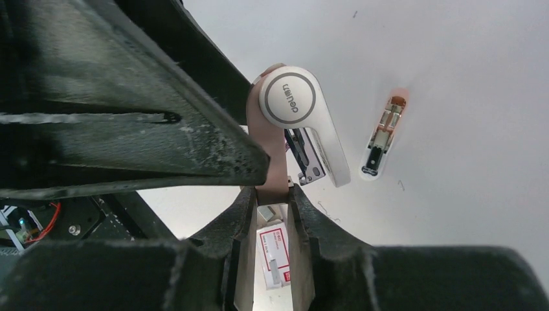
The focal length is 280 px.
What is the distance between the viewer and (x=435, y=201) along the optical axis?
0.32 m

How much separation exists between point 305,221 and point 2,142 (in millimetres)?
92

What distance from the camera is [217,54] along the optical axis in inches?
6.01

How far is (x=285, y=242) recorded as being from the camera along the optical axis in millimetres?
318

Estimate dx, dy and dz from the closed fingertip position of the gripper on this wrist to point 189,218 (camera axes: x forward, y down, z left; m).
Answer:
(0.210, 0.064, 0.112)

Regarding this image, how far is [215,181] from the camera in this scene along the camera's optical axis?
0.317 feet

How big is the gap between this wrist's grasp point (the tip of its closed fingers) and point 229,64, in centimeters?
7.3

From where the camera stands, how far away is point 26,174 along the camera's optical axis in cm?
8.5

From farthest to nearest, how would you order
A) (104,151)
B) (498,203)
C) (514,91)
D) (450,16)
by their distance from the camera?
(450,16), (514,91), (498,203), (104,151)

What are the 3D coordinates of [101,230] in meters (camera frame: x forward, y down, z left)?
(0.369, 0.101, 0.234)

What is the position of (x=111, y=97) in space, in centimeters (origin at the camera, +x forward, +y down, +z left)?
(8.3, -1.7, 4.9)

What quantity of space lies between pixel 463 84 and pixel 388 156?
13.9 centimetres

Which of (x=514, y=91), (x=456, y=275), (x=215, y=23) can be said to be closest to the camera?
(x=456, y=275)

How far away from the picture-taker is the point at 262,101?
113mm

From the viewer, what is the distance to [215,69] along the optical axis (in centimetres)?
15.5

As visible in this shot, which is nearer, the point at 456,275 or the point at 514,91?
the point at 456,275

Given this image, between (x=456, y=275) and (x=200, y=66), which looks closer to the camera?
(x=456, y=275)

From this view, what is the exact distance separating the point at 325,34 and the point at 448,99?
0.624 ft

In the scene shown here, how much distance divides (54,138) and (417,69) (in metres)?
0.40

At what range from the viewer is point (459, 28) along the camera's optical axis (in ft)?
1.25

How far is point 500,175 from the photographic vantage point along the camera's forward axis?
12.53 inches

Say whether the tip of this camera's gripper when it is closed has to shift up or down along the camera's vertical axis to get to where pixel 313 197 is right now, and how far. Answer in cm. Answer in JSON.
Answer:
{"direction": "down", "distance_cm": 3.4}

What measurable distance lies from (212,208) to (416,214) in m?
0.25

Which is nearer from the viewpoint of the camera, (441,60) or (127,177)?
(127,177)

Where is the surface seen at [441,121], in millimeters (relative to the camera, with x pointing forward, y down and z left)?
(347, -43, -206)

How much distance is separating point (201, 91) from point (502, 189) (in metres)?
0.36

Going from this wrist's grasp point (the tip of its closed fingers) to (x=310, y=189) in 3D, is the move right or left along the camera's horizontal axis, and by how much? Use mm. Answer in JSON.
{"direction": "right", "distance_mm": 43}
